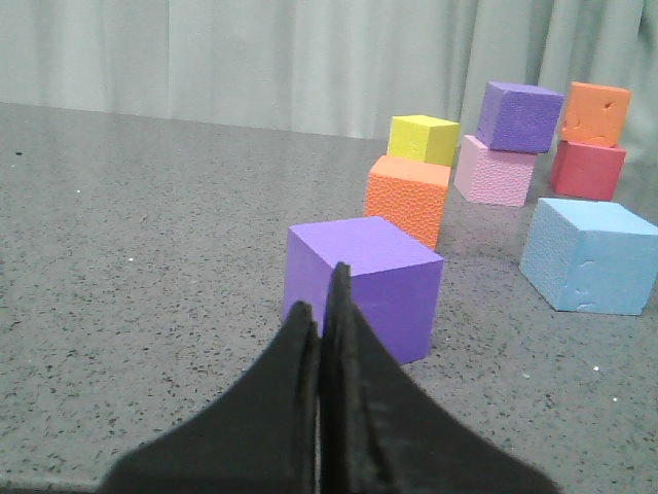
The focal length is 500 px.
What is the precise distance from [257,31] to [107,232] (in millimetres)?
450

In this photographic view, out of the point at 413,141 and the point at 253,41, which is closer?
the point at 413,141

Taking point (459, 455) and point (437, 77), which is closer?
point (459, 455)

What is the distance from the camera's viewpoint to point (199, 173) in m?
0.53

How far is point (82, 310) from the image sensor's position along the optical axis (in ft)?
0.93

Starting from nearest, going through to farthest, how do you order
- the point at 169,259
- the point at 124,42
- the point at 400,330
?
1. the point at 400,330
2. the point at 169,259
3. the point at 124,42

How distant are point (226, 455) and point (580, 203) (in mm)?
362

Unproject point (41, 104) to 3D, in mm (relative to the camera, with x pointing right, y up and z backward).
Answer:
(-427, 177, -754)

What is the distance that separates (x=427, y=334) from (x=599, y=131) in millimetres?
428

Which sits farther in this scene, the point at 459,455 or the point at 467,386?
the point at 467,386

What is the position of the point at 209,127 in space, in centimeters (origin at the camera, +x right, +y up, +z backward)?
(-17.6, 14.1, -73.6)

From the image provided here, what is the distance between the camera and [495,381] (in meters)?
0.26

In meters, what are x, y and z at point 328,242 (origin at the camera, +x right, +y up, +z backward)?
(-0.001, -0.009, -0.257)

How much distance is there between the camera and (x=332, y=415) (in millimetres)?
91

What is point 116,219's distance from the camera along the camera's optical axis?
0.40m

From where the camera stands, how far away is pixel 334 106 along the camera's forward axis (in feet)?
2.51

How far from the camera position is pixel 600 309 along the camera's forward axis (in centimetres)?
33.8

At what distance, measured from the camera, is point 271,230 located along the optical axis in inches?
16.20

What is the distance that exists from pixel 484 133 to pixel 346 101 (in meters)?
0.29

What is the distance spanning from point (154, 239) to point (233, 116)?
1.398ft

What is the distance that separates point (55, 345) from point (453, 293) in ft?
0.79

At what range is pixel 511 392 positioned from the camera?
0.832ft

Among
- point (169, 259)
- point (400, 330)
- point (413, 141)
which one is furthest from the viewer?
point (413, 141)
